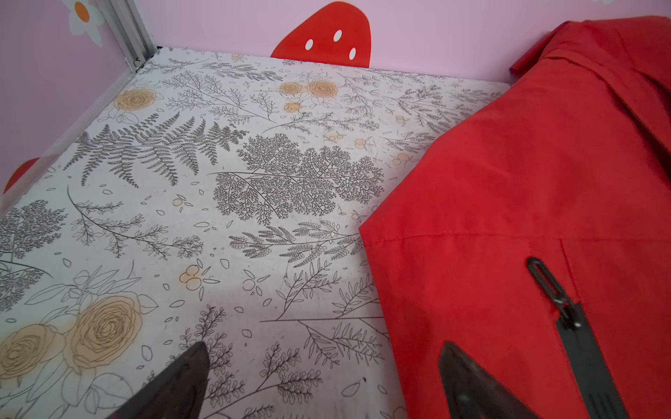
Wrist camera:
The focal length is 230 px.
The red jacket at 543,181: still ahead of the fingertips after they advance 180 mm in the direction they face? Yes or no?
No

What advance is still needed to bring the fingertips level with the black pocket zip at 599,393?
Approximately 0.010 m

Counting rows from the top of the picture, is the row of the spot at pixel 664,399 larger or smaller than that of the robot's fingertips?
Larger

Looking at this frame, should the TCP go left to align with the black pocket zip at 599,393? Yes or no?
No

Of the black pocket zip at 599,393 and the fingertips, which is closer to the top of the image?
The fingertips

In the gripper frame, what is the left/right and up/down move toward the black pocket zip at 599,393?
0.147 m to the right, 0.051 m down

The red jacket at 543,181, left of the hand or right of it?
Right

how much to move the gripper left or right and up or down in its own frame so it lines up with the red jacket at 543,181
0.172 m to the right, 0.026 m up

